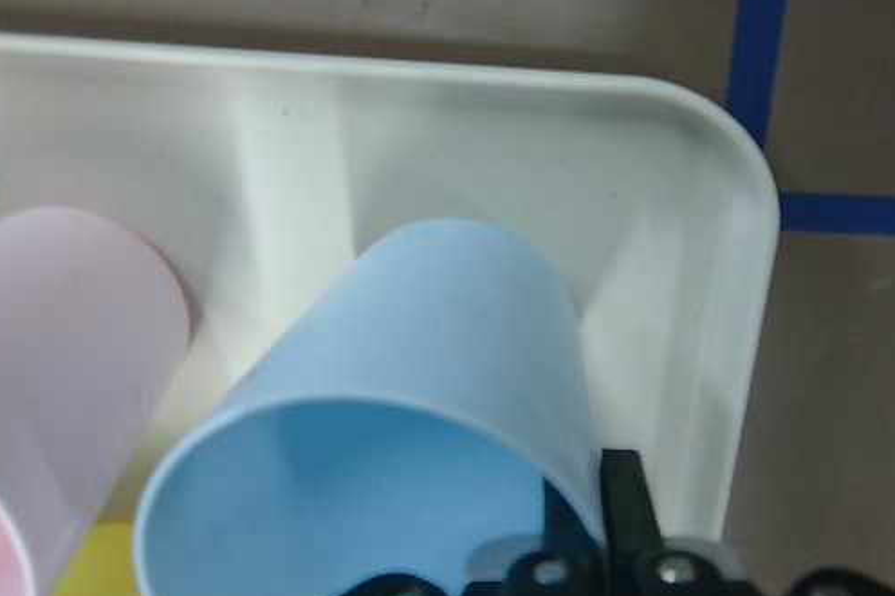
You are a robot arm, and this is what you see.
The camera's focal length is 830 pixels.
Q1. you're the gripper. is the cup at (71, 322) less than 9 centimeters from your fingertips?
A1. no

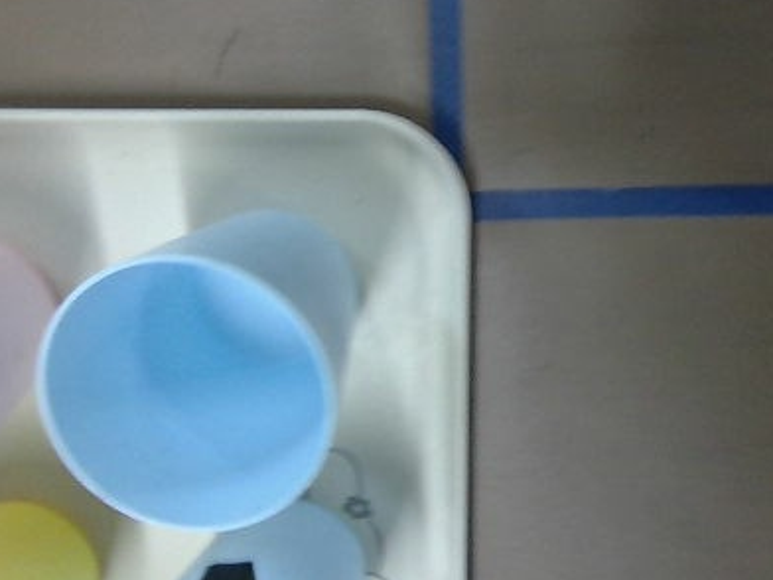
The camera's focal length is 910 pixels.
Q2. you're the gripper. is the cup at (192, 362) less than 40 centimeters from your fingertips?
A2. yes

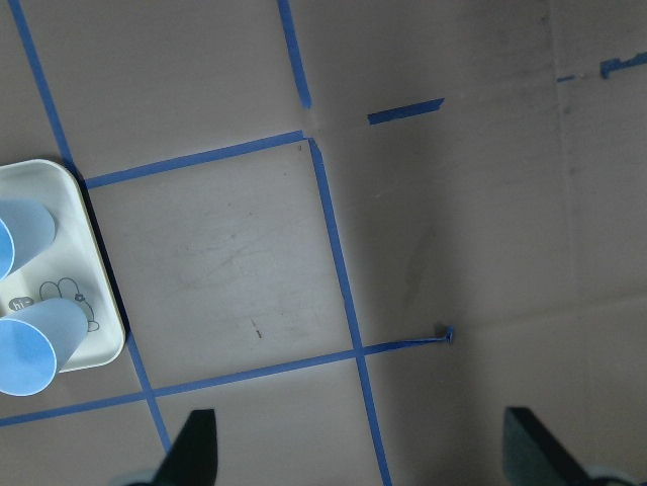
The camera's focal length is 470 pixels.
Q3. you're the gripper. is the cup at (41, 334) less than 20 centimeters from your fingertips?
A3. no

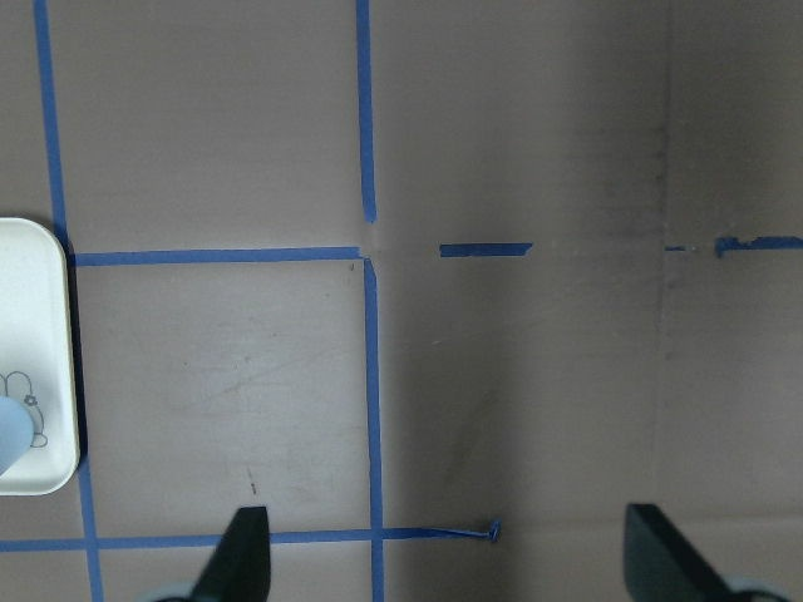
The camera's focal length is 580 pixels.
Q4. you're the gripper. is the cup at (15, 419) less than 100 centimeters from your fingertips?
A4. yes

